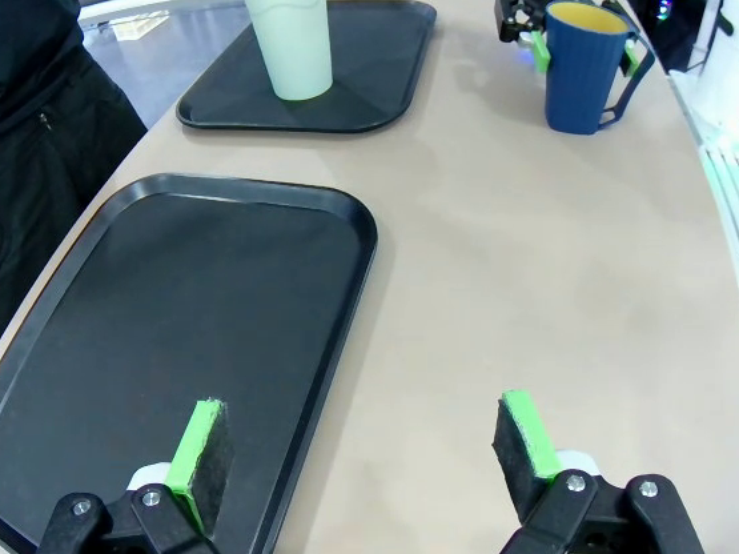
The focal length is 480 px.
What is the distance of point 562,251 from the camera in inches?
13.71

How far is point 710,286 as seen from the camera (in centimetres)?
31.7

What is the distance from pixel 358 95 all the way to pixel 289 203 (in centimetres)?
17.4

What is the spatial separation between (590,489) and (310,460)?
0.205 m

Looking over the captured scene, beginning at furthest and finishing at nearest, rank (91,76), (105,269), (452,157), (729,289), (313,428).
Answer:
(91,76)
(452,157)
(105,269)
(729,289)
(313,428)

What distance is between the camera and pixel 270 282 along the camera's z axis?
0.346m

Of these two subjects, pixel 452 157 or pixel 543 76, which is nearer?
pixel 452 157

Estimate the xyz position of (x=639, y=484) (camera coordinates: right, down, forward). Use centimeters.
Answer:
(6.1, 4.6, 9.0)

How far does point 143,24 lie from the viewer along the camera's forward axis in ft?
10.130

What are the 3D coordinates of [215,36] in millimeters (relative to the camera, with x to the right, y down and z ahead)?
(-1013, -1584, 2795)

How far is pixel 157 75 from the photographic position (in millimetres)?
2534

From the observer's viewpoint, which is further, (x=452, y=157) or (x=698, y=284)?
(x=452, y=157)

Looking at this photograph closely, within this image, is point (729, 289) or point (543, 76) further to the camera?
point (543, 76)

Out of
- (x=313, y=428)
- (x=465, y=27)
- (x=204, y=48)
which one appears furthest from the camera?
(x=204, y=48)

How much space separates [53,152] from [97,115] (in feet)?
0.264

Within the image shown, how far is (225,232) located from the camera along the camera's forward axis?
381 millimetres

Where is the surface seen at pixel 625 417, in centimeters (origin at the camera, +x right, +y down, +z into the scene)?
(16.1, 8.8, 26.5)

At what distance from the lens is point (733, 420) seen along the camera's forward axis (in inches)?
9.87

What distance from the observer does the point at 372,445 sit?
0.271 meters

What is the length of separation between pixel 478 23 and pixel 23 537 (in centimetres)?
75.5

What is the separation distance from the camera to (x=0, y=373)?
0.996ft

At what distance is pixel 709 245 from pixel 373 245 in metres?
0.288

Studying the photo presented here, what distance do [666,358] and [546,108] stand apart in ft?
0.886
